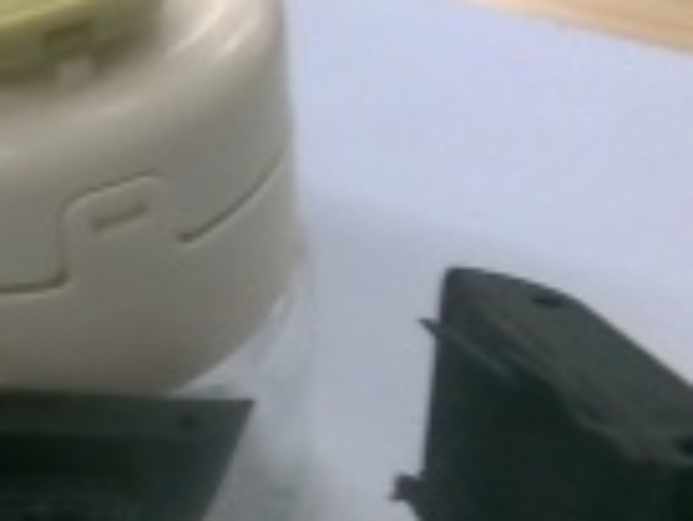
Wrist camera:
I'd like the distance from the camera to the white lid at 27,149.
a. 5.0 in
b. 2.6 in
a
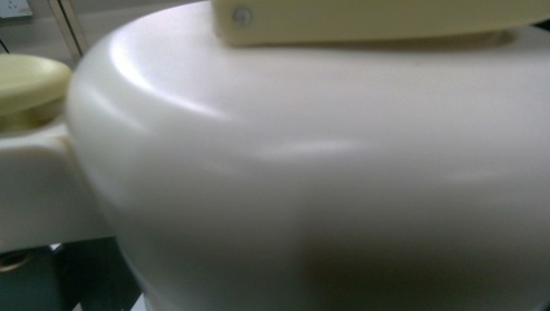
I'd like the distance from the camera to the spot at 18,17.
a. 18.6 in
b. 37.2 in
b
